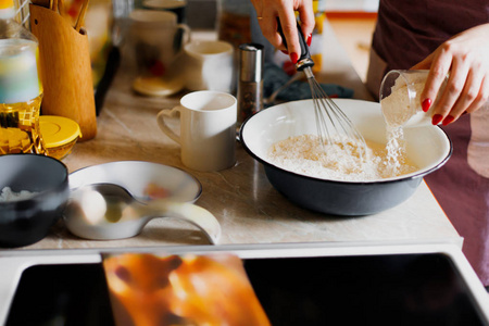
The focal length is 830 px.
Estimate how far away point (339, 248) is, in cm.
100.0
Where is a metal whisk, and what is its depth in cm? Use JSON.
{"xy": [326, 107], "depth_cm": 122.1}
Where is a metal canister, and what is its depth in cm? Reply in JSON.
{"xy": [250, 80], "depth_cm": 126.2}
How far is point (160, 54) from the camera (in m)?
1.45
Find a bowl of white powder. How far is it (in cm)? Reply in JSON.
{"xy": [342, 164], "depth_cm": 109.5}
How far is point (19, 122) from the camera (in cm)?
107.0
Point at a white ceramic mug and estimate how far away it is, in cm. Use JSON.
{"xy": [204, 129], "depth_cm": 113.5}
